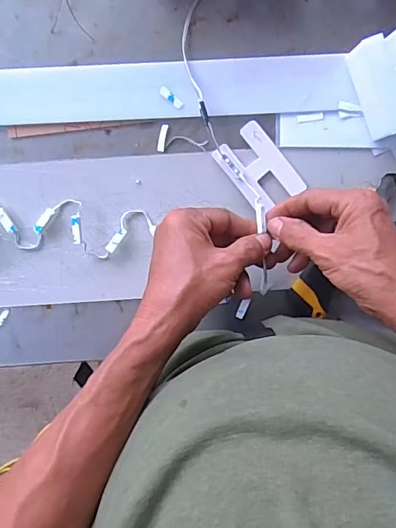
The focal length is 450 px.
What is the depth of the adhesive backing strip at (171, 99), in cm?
41.8
